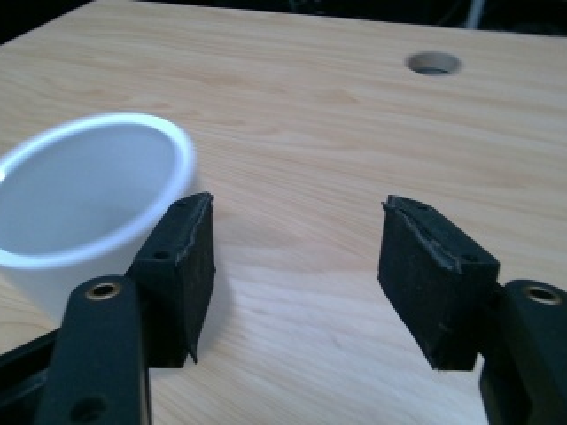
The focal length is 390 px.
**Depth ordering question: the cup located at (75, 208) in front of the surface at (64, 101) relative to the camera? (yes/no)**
Yes

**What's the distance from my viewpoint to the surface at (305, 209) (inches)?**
About 9.9 in

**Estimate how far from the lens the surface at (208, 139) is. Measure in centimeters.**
About 31.6 cm

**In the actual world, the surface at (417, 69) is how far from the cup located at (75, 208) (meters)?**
About 0.344 m

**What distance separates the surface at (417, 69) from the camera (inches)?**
About 15.4 in

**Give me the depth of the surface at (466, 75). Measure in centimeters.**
About 35.1 cm

